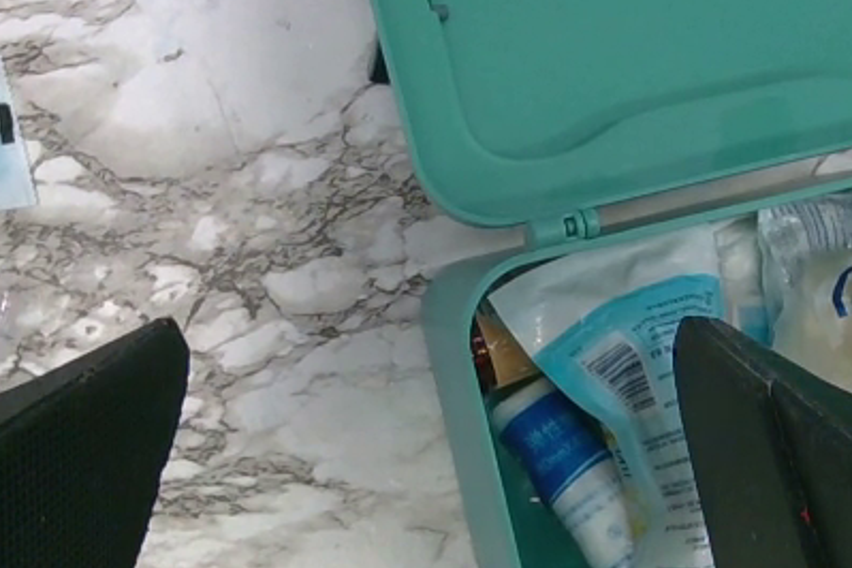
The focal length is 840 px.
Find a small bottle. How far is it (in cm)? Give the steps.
Pixel: (575, 477)
Opposite edges: (550, 507), (613, 464)
Size in the image = √((613 − 550)² + (507 − 464)²) = 76 px
Real size ≈ 2.9 cm
Depth = focal length × real size / size in the image = 840 × 2.9 / 76 = 32.1 cm
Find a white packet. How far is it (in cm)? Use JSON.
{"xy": [598, 317], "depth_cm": 28.6}
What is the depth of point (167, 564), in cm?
33.0
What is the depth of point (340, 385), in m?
0.344
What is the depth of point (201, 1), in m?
0.337
